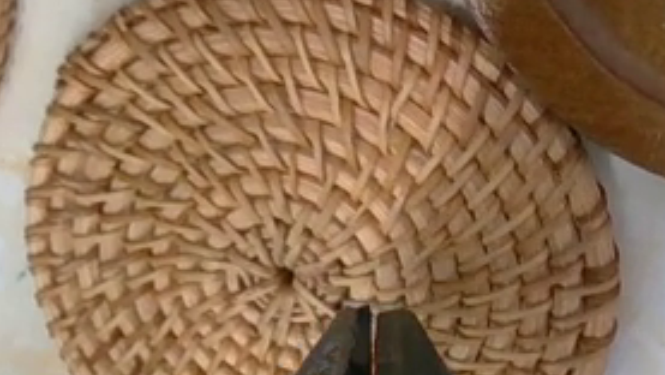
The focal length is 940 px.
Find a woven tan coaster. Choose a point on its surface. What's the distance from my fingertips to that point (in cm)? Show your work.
Where the fingertips would meet: at (374, 311), depth ≈ 14.9 cm
Woven tan coaster: at (279, 145), depth ≈ 15.4 cm
Forward = object depth - fingertip depth = 15.4 - 14.9 = 0.5 cm
Right of the fingertips ≈ -1.6 cm
Down from the fingertips ≈ -2.6 cm
Distance = sqrt(forward^2 + right^2 + down^2) = sqrt(0.5^2 + (-1.6)^2 + (-2.6)^2) = 3.1 cm
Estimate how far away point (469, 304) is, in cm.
15.6
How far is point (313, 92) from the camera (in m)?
0.150
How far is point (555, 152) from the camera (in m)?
0.144
